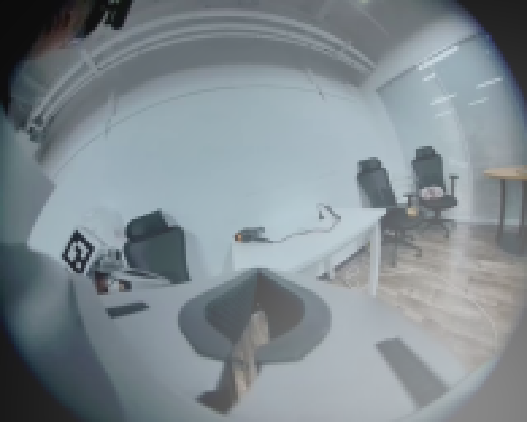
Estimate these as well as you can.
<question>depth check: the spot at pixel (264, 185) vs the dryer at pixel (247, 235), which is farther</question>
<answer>spot at pixel (264, 185)</answer>
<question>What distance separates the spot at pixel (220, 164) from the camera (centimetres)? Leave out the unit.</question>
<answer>90.4</answer>
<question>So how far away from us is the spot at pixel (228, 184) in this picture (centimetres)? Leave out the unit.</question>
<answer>92.3</answer>
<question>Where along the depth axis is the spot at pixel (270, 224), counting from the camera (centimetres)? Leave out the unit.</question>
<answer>101.4</answer>
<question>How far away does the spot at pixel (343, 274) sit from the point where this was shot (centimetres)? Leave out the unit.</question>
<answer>110.8</answer>
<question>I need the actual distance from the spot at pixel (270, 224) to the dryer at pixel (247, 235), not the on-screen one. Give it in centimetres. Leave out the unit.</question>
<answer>28.1</answer>
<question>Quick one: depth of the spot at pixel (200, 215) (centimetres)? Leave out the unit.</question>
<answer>87.5</answer>
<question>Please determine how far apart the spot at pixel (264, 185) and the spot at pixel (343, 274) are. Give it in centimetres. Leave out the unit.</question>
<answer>124.6</answer>
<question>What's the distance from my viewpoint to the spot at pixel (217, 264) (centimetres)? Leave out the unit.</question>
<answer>90.7</answer>
